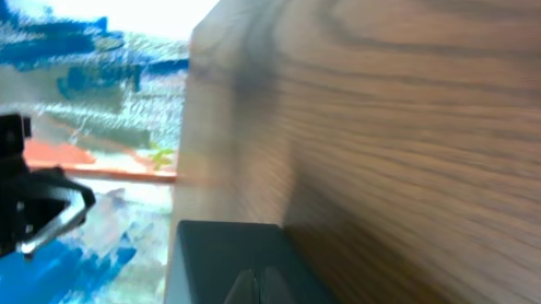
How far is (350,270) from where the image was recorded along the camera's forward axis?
19.0cm

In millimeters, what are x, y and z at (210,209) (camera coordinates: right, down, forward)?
(-89, 85, 517)

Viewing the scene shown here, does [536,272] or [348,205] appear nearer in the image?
[536,272]

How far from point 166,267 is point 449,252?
0.99m

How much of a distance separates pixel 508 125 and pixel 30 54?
3.220 ft

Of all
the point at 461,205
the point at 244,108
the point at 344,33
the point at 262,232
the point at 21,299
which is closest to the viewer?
the point at 461,205

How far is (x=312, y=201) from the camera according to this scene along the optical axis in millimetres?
236

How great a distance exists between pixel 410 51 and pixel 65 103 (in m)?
0.91

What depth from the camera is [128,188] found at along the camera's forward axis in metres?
0.94

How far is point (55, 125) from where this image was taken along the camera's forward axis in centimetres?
86.2

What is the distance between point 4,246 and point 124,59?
683 mm

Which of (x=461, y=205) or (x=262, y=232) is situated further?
(x=262, y=232)

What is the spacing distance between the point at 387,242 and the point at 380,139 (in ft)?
0.16

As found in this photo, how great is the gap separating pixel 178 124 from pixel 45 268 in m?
0.52

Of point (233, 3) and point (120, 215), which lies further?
point (120, 215)

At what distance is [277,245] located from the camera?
247mm

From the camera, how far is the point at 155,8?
2.920ft

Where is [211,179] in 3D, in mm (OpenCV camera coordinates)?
(-88, 42, 526)

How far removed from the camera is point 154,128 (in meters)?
0.94

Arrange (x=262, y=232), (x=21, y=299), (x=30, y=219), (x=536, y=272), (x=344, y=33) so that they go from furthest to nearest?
(x=21, y=299) → (x=30, y=219) → (x=262, y=232) → (x=344, y=33) → (x=536, y=272)

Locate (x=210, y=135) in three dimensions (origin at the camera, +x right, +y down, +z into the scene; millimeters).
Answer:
(-96, -27, 563)

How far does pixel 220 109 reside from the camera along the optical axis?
520mm

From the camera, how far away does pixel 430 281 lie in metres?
0.14
